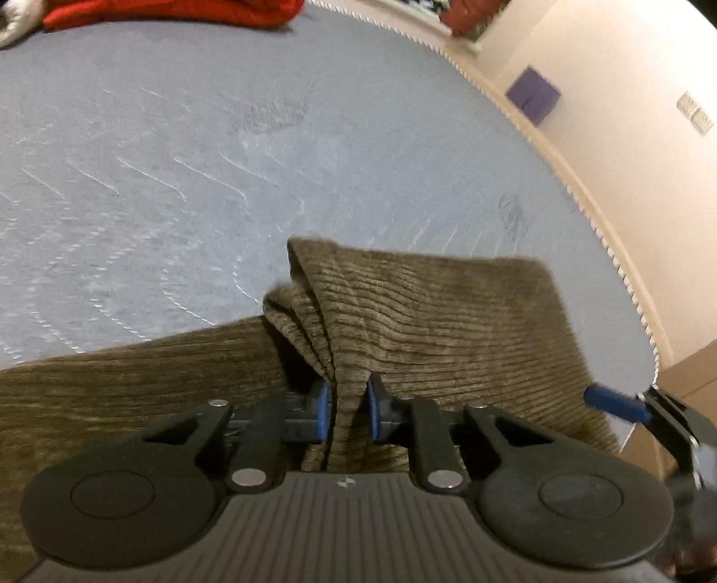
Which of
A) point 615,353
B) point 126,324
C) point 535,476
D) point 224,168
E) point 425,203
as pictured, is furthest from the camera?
point 615,353

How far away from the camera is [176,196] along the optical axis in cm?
21.8

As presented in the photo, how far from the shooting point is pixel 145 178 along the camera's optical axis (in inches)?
8.40

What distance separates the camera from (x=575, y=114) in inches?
36.95

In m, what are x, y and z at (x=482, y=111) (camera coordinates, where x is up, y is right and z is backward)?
(0.528, 0.372, -0.757)

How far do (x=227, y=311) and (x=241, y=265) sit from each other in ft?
0.120

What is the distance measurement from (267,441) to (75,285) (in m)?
0.175

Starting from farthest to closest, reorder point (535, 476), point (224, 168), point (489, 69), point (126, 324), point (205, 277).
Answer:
point (489, 69) → point (224, 168) → point (205, 277) → point (126, 324) → point (535, 476)

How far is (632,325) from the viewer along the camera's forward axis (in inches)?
21.16

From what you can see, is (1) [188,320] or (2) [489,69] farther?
(2) [489,69]

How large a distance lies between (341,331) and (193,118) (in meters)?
0.275

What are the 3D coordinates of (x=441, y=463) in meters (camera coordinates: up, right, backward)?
(-0.035, 0.020, -0.065)

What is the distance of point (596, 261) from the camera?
0.581m

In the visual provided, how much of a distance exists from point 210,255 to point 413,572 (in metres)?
0.213

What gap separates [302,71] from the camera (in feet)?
1.383

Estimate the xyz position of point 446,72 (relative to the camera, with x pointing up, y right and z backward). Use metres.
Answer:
(0.736, 0.313, -0.849)

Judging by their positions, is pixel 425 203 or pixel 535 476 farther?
pixel 425 203

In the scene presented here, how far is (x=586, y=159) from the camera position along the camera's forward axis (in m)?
0.954

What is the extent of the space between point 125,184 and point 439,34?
1352 mm

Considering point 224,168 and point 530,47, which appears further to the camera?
point 530,47

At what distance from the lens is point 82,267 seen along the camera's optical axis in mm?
161

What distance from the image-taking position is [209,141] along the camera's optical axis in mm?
263

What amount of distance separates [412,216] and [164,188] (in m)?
0.234
